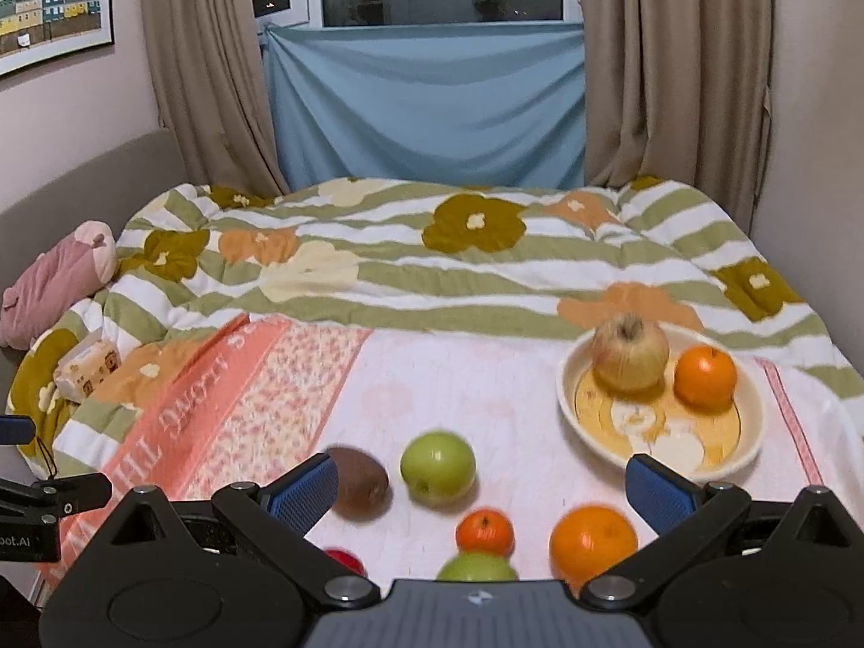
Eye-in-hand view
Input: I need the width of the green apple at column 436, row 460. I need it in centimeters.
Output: 5.4 cm
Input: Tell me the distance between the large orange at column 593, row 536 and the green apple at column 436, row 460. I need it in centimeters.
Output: 12.0 cm
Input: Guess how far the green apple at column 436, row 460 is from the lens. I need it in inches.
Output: 12.2 in
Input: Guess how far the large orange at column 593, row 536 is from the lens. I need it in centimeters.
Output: 25.9 cm
